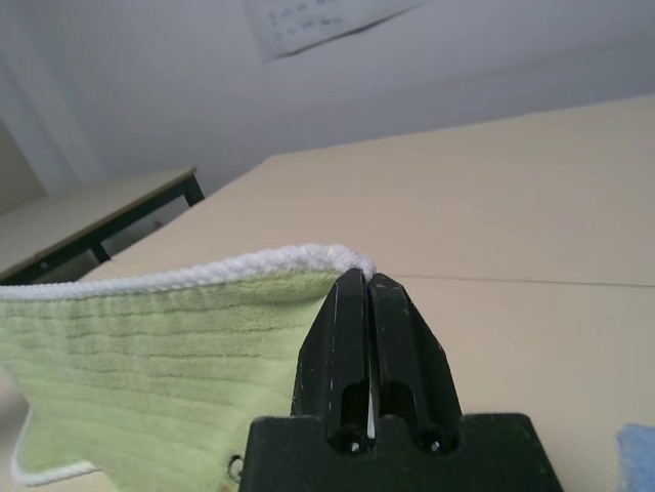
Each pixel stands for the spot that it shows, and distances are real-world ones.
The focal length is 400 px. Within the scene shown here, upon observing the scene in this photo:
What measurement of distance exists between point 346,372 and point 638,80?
4.171ft

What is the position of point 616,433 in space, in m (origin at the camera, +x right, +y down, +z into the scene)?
(0.178, 0.109, 0.244)

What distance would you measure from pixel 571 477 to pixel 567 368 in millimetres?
85

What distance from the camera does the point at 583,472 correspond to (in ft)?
0.76

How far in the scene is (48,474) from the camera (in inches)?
13.46

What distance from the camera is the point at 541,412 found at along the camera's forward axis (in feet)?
0.88

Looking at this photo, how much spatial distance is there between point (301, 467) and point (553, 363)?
0.992ft

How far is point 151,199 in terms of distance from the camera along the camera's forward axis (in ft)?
4.45

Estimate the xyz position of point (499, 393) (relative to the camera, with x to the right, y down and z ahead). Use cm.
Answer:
(12.8, 10.1, 29.1)

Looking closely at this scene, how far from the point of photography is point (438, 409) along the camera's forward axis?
7.2 cm

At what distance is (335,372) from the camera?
80 mm

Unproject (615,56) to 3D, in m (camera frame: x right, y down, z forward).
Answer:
(0.720, -0.484, 0.979)

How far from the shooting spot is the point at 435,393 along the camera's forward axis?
0.08 metres

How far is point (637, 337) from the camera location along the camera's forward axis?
300 millimetres

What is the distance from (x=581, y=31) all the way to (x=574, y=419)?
1088 millimetres

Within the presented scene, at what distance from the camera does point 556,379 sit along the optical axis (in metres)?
0.29
